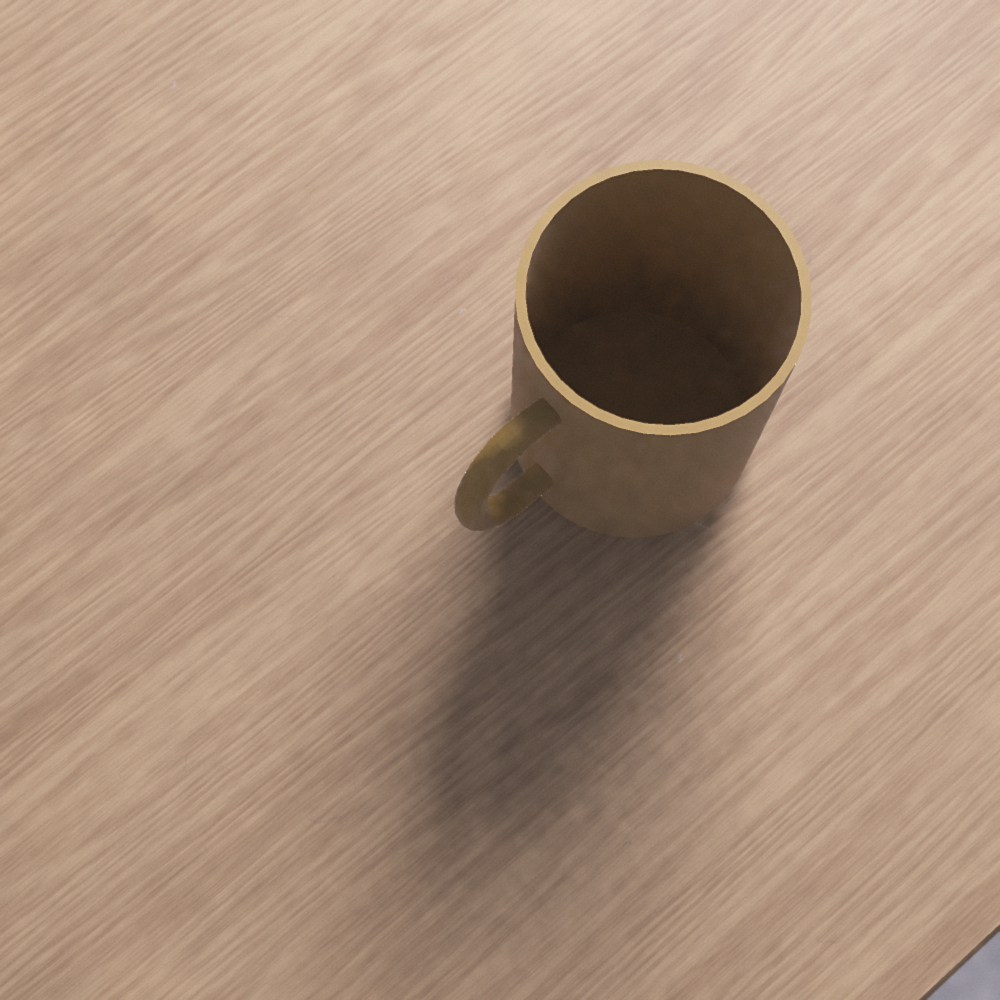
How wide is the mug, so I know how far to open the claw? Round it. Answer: 0.08 meters.
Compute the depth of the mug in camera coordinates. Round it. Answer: 0.60 meters.
